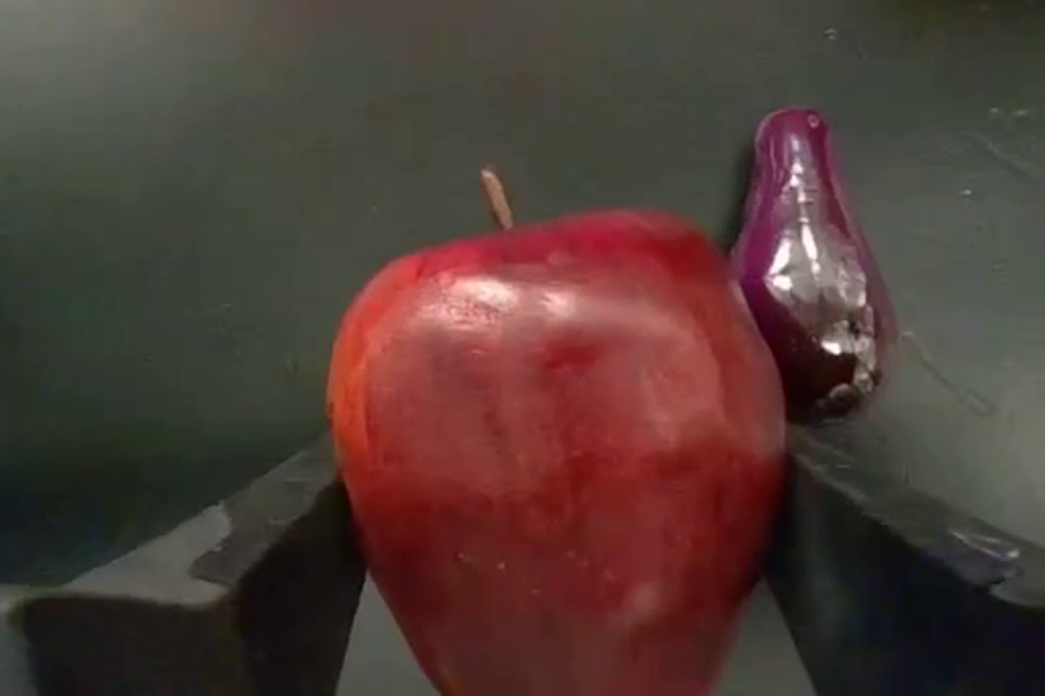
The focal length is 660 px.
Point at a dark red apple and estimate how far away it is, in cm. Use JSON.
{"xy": [558, 392], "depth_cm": 7.4}
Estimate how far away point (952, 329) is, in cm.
12.3
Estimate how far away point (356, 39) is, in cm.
14.4
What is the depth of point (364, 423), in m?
0.08
